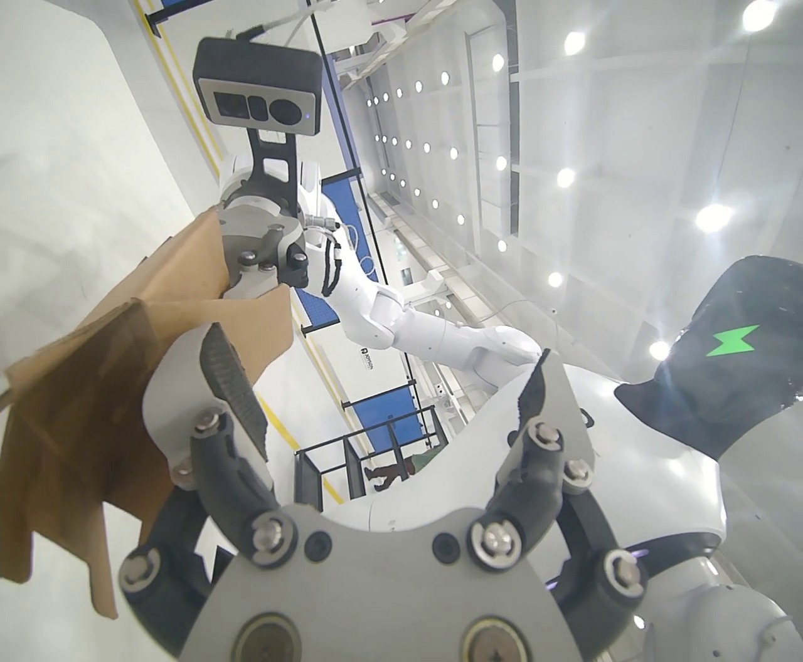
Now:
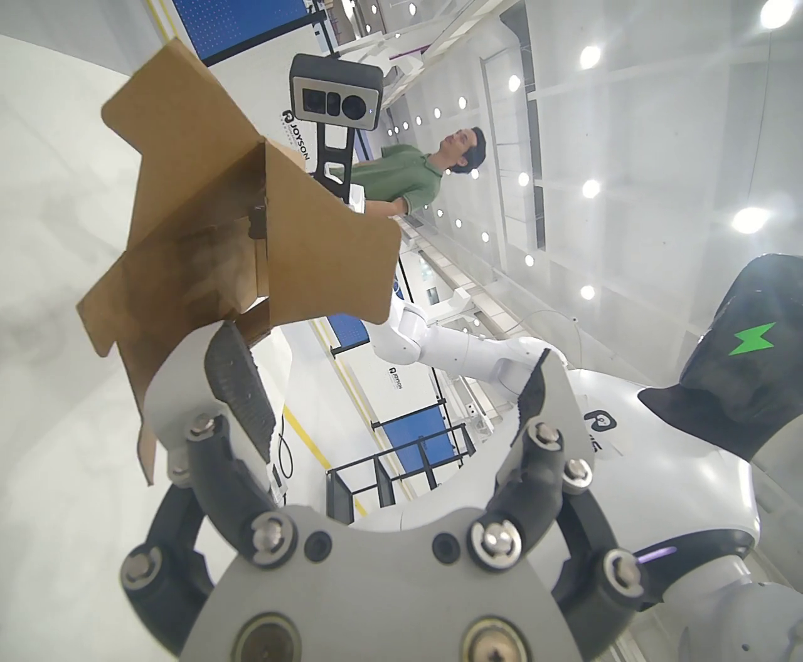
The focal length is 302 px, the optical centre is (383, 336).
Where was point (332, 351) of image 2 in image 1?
[303, 330]
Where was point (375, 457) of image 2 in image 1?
[345, 438]
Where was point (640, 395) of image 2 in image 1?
[615, 392]
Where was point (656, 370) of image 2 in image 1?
[613, 358]
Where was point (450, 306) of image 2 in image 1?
[423, 288]
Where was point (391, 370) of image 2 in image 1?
[363, 350]
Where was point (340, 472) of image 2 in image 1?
[309, 453]
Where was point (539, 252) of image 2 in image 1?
[512, 238]
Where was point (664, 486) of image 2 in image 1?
[639, 487]
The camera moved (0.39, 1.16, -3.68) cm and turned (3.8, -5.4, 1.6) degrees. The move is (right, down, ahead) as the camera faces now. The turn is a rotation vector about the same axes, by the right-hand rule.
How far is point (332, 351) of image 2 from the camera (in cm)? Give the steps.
Same point in image 1: (303, 330)
Lens distortion: small
With the camera's turn undone = (303, 330) rotated by (-3.8, 5.4, -1.6) degrees = (333, 352)
Disparity in x = 333 - 332 = 1 px, too small to triangulate
Depth ≈ 362.9 cm
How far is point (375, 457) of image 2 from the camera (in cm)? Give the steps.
Same point in image 1: (345, 438)
Lens distortion: small
With the camera's turn undone = (345, 438) rotated by (-3.8, 5.4, -1.6) degrees = (376, 461)
Disparity in y = 461 - 457 = 4 px, too small to triangulate
Depth ≈ 228.6 cm
